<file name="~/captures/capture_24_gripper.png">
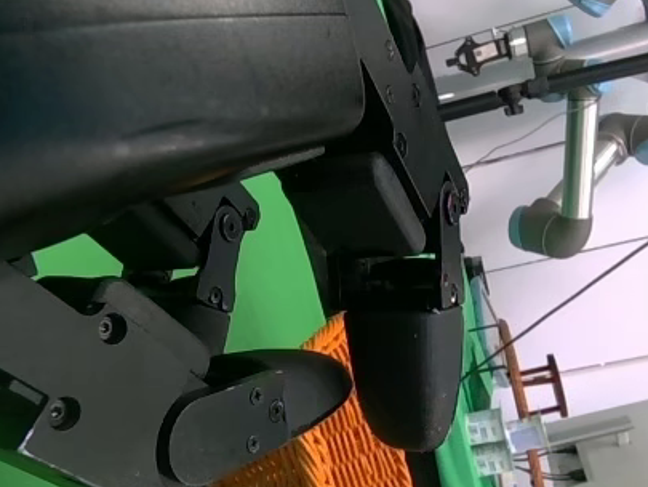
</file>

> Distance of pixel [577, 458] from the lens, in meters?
1.42
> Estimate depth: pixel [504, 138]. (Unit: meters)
1.91
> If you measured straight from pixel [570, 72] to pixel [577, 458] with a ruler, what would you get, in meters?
1.00
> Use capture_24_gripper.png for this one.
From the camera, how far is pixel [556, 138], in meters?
1.88
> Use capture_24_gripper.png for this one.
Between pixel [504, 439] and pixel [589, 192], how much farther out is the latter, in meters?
0.46
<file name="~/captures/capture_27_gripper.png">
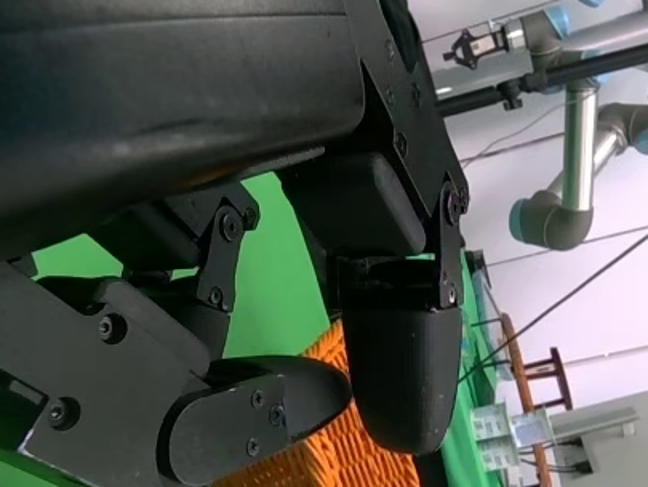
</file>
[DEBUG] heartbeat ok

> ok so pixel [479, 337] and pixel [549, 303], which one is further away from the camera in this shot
pixel [549, 303]
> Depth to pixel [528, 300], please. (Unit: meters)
2.07
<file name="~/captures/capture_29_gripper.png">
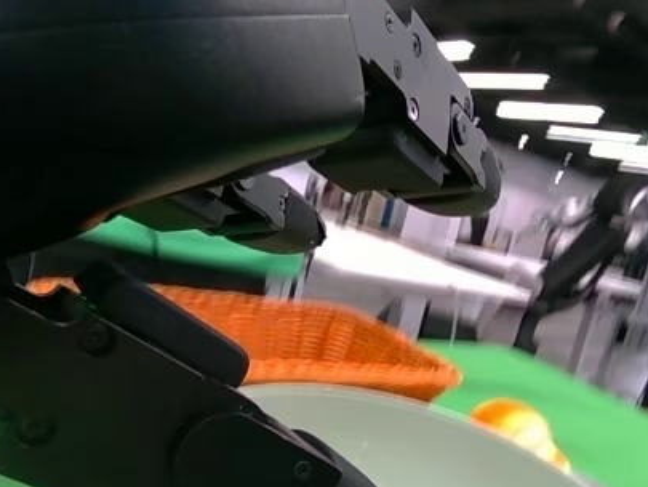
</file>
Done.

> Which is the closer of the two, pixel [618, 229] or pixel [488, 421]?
pixel [488, 421]
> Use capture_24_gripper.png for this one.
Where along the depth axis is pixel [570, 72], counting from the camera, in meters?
0.80
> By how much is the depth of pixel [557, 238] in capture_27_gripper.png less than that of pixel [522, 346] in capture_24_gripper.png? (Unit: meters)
0.56
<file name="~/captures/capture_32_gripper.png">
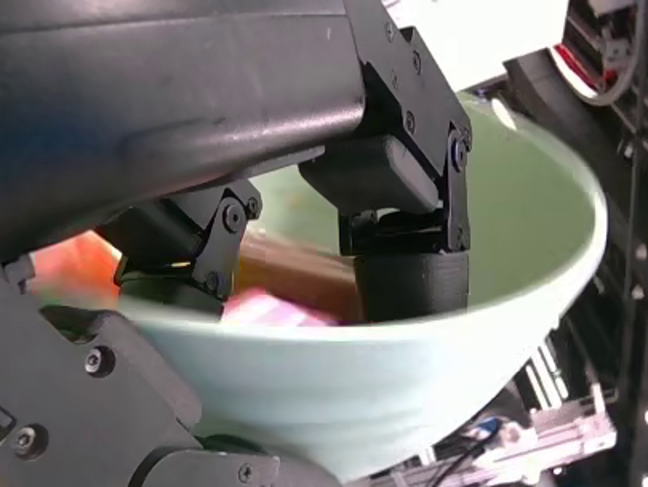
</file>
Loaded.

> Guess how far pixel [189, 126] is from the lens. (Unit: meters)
0.07
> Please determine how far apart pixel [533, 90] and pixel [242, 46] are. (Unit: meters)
5.98
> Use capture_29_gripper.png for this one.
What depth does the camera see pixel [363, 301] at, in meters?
1.25
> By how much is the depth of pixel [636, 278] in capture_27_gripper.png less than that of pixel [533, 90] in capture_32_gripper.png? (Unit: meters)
3.67
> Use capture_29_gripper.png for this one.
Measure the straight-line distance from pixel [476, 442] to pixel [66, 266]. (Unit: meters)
0.74
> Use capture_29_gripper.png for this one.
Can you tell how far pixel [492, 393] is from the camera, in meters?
0.73
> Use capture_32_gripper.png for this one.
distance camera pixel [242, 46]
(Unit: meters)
0.08
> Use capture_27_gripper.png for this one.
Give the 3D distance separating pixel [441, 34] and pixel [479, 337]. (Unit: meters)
0.98
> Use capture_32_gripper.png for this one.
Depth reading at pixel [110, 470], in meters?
0.09
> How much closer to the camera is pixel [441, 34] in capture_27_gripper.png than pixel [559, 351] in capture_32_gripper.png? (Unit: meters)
4.09
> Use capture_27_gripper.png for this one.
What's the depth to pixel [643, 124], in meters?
1.55
